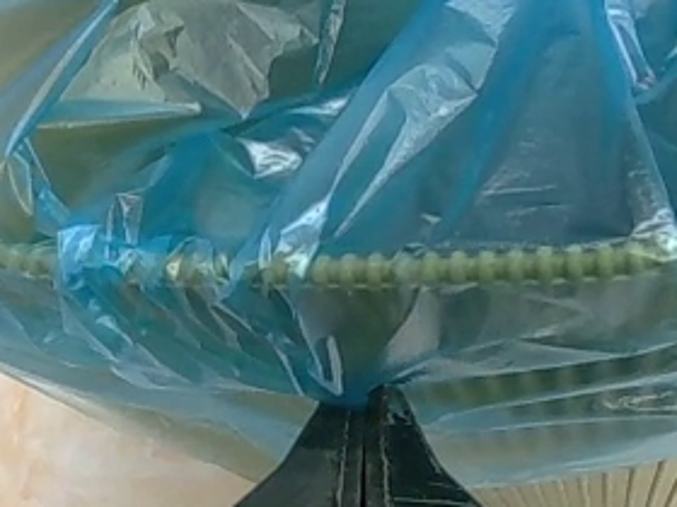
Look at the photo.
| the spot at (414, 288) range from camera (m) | 0.11 |
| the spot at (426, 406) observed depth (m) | 0.13 |
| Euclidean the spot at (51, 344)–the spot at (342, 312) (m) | 0.05 |
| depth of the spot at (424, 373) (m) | 0.12 |
